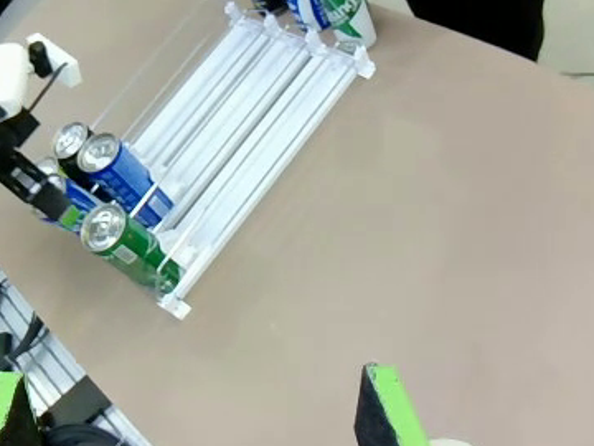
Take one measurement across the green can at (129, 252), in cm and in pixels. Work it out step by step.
Actual span ≈ 4.8 cm
Opposite edges: (119, 268), (146, 228)
Apparent span = √((146 − 119)² + (268 − 228)²) = 48 px
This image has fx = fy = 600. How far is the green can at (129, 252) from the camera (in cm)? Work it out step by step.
Distance from the camera = focal length × actual span ÷ apparent span = 600 × 4.8 ÷ 48 = 60.0 cm
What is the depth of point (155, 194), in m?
0.694
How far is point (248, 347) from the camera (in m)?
0.612
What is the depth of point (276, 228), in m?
0.664
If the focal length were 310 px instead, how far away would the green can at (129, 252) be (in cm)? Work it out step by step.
Distance from the camera = focal length × actual span ÷ apparent span = 310 × 4.8 ÷ 48 = 31.0 cm
